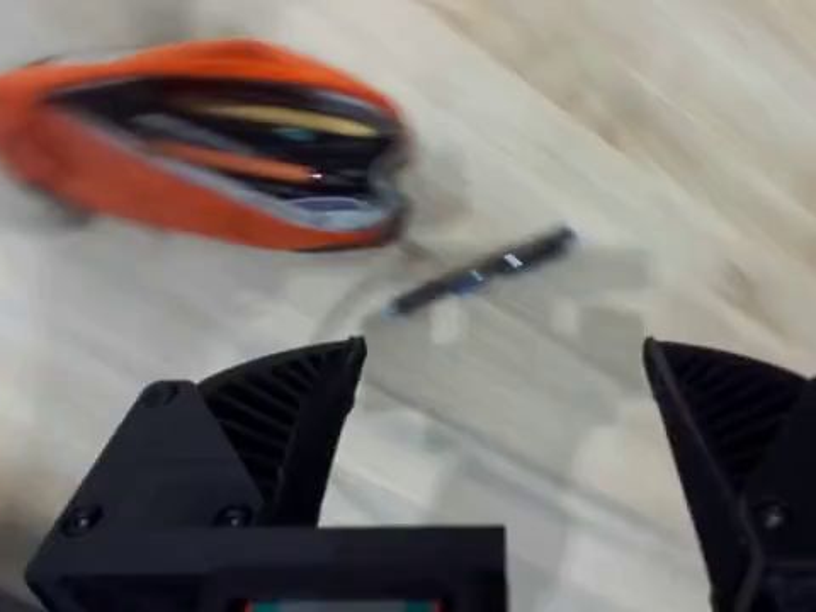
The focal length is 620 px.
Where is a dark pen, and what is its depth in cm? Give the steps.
Position in the image: (514, 260)
Opposite edges: (385, 312), (574, 236)
Span in the image = √((574 − 385)² + (312 − 236)²) = 204 px
Actual span ≈ 13.9 cm
Distance = focal length × actual span / span in the image = 620 × 13.9 / 204 = 42.2 cm
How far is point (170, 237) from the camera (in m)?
0.389
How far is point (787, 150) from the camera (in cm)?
45.1
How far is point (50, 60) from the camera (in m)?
0.369
